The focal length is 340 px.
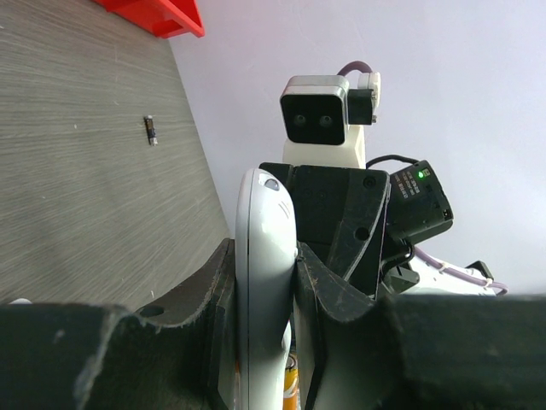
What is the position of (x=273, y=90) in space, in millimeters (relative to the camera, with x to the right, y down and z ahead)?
(-1, -238, 682)

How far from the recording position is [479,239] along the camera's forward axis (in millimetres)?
717

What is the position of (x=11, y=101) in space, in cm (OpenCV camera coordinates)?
(-20.2, -8.1, 25.5)

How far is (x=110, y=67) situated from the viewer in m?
0.408

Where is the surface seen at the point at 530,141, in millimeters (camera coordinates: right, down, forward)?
(513, -131, 662)

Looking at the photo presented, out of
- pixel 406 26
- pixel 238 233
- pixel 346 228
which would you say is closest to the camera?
pixel 238 233

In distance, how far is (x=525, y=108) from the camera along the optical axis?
0.648 m

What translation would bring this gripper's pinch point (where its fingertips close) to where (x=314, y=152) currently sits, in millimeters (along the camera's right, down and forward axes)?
(32, -56, 85)

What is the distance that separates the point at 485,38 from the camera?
62.7 centimetres

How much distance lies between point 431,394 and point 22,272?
0.905 feet

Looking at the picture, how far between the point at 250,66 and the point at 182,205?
33.4 centimetres

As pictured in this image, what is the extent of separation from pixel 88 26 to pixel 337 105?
33.8 centimetres

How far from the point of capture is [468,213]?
706 mm

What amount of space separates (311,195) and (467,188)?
0.614 m

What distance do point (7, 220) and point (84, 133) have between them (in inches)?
5.22

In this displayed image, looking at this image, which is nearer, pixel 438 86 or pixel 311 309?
pixel 311 309

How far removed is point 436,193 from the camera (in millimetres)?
270

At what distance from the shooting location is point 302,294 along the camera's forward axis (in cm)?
9.6

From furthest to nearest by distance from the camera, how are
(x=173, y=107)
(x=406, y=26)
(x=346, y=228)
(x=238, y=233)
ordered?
(x=406, y=26) > (x=173, y=107) > (x=346, y=228) > (x=238, y=233)

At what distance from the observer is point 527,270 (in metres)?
0.723

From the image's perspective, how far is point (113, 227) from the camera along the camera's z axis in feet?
1.115

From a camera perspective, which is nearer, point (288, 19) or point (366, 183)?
point (366, 183)

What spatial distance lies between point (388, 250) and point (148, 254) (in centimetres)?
26.6

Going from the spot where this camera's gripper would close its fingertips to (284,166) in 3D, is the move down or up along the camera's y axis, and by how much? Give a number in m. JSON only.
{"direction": "up", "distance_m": 0.045}

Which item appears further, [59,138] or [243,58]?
[243,58]

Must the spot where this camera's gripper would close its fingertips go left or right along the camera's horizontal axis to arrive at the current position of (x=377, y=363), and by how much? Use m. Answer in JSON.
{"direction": "right", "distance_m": 0.016}

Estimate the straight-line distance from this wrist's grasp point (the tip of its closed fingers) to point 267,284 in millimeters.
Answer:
47
